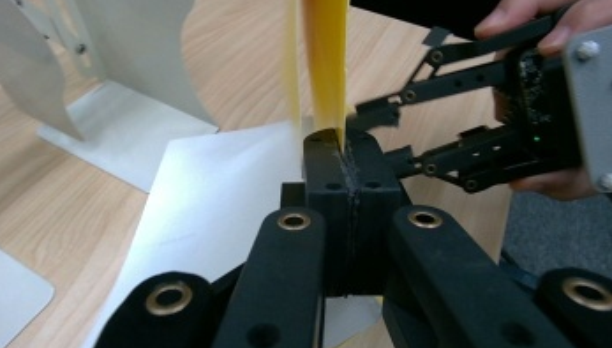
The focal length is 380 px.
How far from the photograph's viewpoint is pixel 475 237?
0.28m

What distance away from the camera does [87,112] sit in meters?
0.34

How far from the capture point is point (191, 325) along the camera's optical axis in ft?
0.18

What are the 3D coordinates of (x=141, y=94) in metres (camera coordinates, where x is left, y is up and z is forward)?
(0.156, 0.076, 0.362)

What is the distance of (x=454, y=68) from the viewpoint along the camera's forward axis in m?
0.40

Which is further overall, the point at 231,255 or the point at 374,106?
the point at 231,255

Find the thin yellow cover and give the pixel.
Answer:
(325, 37)

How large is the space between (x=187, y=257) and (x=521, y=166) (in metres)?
0.21

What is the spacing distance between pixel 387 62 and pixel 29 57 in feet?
1.05

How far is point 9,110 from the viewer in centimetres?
34.2

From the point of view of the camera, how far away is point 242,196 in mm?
294

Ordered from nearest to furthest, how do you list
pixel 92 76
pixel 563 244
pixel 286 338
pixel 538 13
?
1. pixel 286 338
2. pixel 538 13
3. pixel 92 76
4. pixel 563 244

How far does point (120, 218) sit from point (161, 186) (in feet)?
0.12

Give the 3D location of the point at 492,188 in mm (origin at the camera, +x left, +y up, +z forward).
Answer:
(-153, -11, 310)

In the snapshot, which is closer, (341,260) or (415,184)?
(341,260)

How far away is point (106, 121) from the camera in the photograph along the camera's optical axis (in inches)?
13.28

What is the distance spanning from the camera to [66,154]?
0.31m

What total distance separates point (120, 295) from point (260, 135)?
6.46 inches

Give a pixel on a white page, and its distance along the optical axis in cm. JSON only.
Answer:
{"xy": [219, 188], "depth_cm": 29.7}
